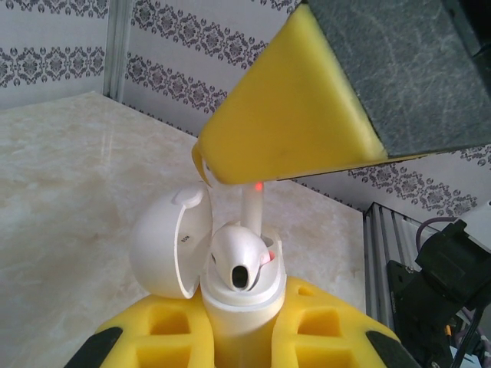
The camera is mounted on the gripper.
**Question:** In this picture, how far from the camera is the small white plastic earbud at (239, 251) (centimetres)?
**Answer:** The depth is 6.7 centimetres.

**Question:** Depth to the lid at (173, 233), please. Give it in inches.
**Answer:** The depth is 2.5 inches.

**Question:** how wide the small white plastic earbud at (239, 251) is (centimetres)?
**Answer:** The small white plastic earbud at (239, 251): about 1.4 centimetres.

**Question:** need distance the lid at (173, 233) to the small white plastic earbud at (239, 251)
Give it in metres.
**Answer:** About 0.015 metres, straight-line.

